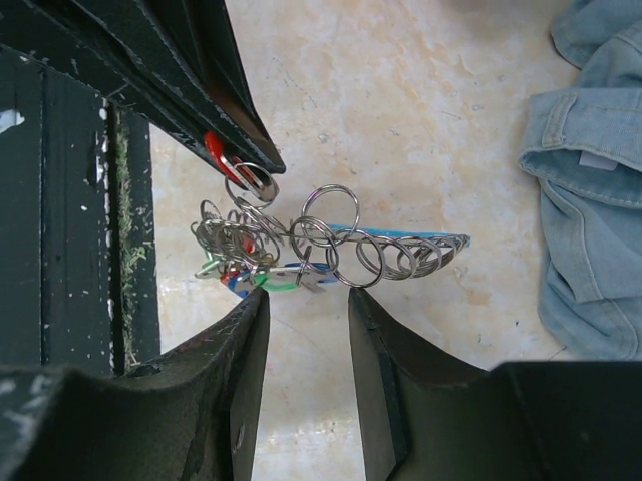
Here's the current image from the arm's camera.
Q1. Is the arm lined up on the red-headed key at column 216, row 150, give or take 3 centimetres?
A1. Nope

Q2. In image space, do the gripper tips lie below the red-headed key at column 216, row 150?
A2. Yep

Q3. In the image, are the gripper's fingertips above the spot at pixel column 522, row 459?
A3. Yep

